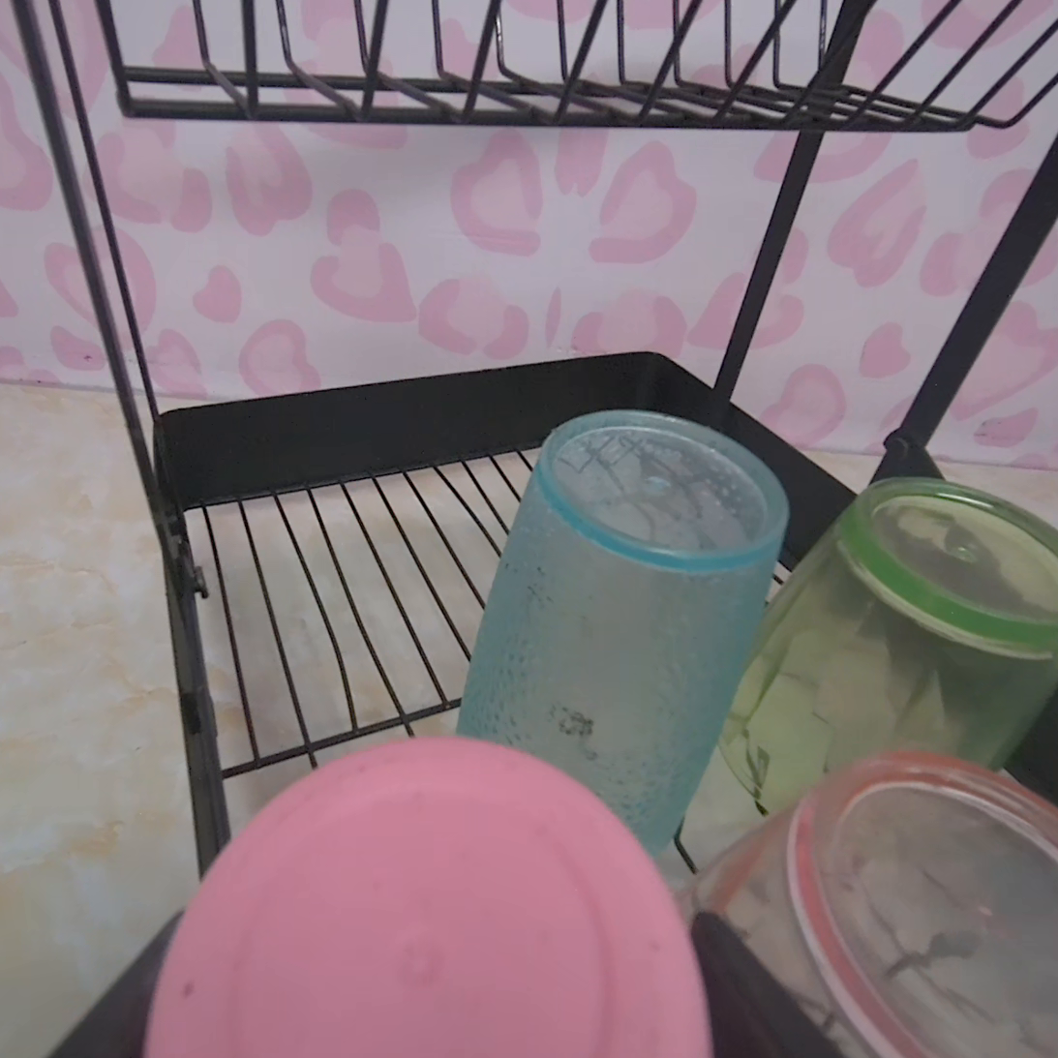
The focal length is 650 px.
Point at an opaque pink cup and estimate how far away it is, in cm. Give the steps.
Pixel: (429, 989)
Endpoints: (169, 950), (691, 950)
Size in the image = 691 - 169 = 522 px
True size ≈ 5.7 cm
Depth = focal length · true size / size in the image = 650 · 5.7 / 522 = 7.1 cm
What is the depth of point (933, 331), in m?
0.44
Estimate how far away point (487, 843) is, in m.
0.08
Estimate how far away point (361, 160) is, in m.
0.39
